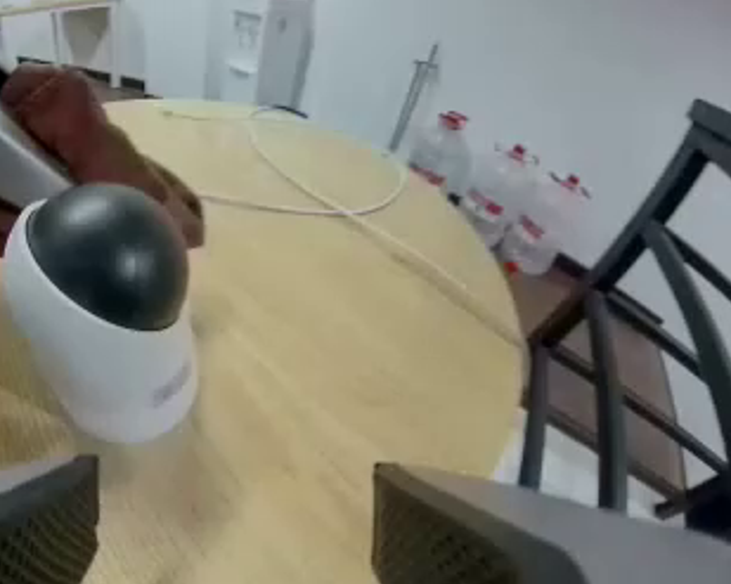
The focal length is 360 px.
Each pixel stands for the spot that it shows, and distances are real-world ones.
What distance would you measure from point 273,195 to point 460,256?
0.164 m

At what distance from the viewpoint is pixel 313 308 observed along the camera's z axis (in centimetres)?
21.4

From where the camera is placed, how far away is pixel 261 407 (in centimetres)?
15.8

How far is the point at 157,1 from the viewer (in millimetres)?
1478

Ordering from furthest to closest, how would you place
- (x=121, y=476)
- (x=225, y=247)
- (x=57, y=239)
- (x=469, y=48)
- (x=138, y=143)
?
(x=469, y=48)
(x=138, y=143)
(x=225, y=247)
(x=121, y=476)
(x=57, y=239)

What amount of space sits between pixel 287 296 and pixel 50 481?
168mm

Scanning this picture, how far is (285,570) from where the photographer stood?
0.383 feet

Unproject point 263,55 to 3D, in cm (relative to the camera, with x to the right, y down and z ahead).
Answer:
(-40.4, -112.7, 147.0)

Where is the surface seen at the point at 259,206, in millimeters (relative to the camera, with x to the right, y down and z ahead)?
(-81, -68, 270)

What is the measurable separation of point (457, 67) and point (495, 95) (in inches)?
8.26

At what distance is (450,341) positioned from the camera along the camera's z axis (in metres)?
0.236

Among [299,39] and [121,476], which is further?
[299,39]

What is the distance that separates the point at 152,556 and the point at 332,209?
0.268 metres

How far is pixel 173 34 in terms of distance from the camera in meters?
1.579

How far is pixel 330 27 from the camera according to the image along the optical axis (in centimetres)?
158.9

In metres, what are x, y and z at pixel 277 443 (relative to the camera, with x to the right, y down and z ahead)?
(-0.036, 0.068, 0.150)

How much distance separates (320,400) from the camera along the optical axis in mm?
173

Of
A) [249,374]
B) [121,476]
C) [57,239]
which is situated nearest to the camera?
[57,239]

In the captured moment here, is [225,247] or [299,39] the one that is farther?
[299,39]

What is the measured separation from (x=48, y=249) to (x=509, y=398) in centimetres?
24.2

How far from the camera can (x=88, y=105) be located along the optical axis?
0.383 ft

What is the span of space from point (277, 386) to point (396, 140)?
6.063 feet

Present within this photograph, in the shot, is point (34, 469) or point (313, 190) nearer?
point (34, 469)
